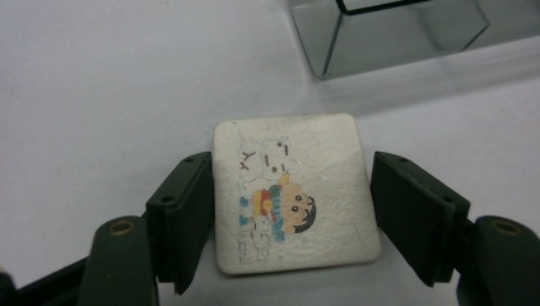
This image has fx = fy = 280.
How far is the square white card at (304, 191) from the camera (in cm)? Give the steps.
Real size ≈ 5.0 cm
Edges: (216, 198), (368, 187)
Apparent size = √((368 − 216)² + (198 − 187)²) = 152 px
Depth = focal length × real size ÷ apparent size = 280 × 5.0 ÷ 152 = 9.2 cm
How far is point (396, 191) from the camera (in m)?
0.079
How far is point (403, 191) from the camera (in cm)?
7.6
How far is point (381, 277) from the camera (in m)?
0.097
